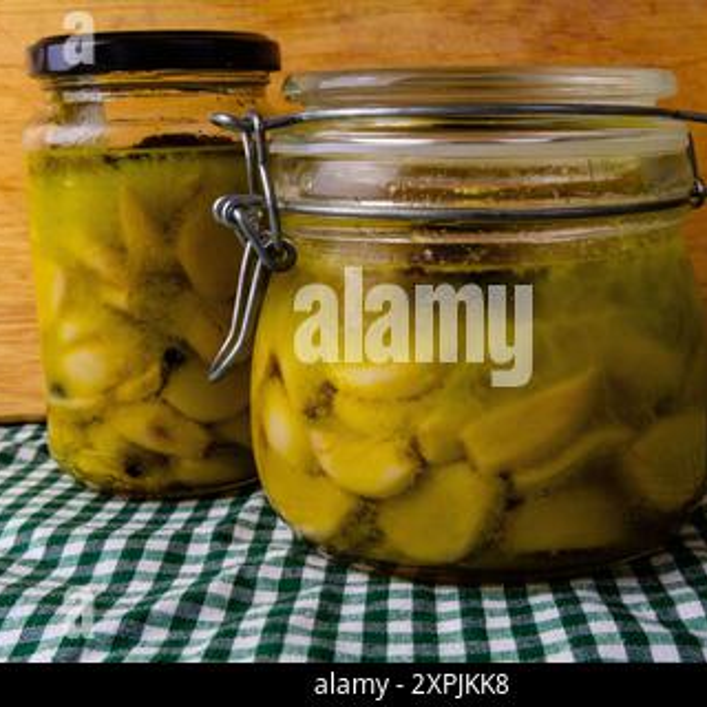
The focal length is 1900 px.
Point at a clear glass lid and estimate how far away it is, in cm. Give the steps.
Pixel: (478, 142)
Endpoints: (270, 146), (686, 138)
Span in pixels = sqrt((686 - 270)**2 + (146 - 138)**2) = 416 px
Physical span ~ 9.5 cm
Depth = focal length * physical span / span in pixels = 1900 * 9.5 / 416 = 43.4 cm
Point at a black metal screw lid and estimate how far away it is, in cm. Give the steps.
Pixel: (155, 51)
Endpoints: (27, 56), (277, 49)
Span in pixels = sqrt((277 - 27)**2 + (56 - 49)**2) = 250 px
Physical span ~ 6.5 cm
Depth = focal length * physical span / span in pixels = 1900 * 6.5 / 250 = 49.4 cm
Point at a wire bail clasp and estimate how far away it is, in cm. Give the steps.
Pixel: (250, 237)
Endpoints: (222, 376), (255, 113)
Span in pixels = sqrt((255 - 222)**2 + (376 - 113)**2) = 265 px
Physical span ~ 6.4 cm
Depth = focal length * physical span / span in pixels = 1900 * 6.4 / 265 = 45.9 cm
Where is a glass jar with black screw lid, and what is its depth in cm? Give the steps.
Pixel: (140, 252)
Endpoints: (140, 32), (144, 491)
Span in pixels = sqrt((144 - 140)**2 + (491 - 32)**2) = 459 px
Physical span ~ 12.3 cm
Depth = focal length * physical span / span in pixels = 1900 * 12.3 / 459 = 50.9 cm
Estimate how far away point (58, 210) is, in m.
0.508
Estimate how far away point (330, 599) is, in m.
0.450
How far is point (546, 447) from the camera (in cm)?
43.1
